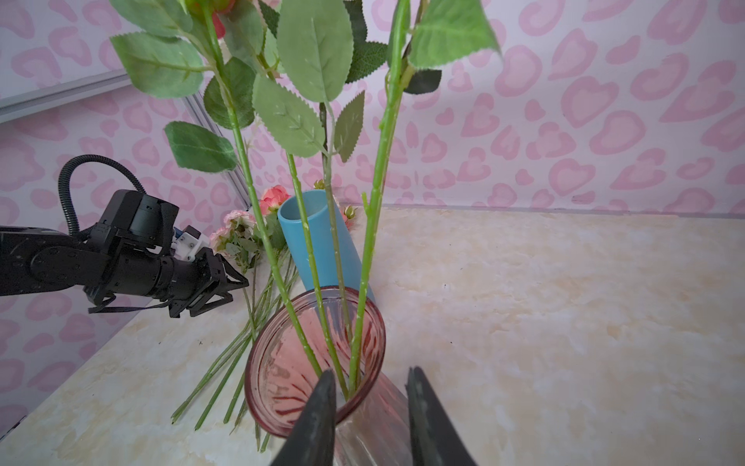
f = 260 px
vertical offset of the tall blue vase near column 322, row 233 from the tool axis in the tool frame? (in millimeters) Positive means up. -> -53
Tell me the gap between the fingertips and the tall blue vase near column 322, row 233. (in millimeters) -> 230
